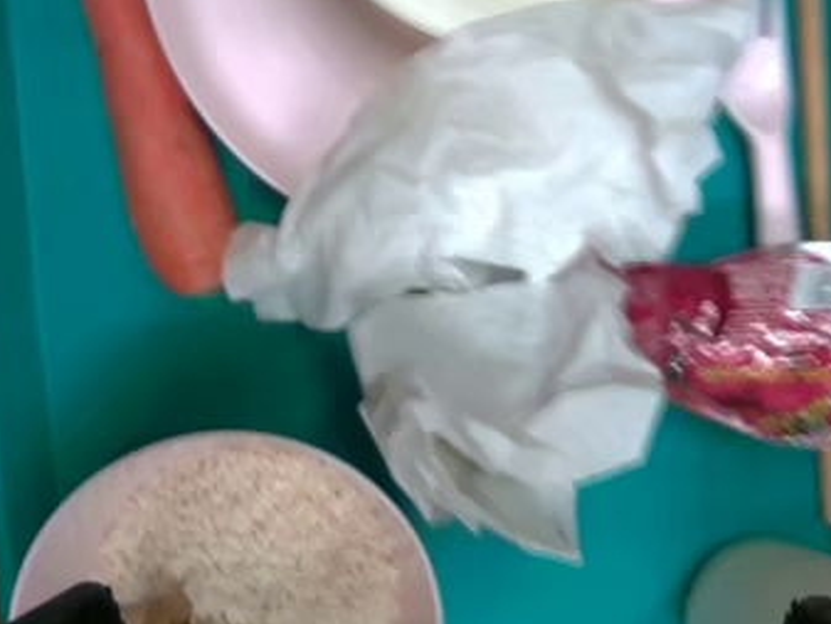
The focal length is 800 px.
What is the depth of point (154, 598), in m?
0.249
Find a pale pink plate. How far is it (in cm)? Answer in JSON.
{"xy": [287, 48], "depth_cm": 25.1}
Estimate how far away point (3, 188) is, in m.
0.244
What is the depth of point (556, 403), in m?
0.225
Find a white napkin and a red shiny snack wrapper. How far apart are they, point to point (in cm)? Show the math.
White napkin: at (511, 173), depth ~ 21.6 cm
Red shiny snack wrapper: at (785, 334), depth ~ 25.7 cm
Difference across the image ~ 10.0 cm
Depth difference = 25.7 - 21.6 = 4.1 cm
Total distance = sqrt(difference across the image**2 + depth difference**2) = sqrt(10.0**2 + 4.1**2) = 10.8 cm
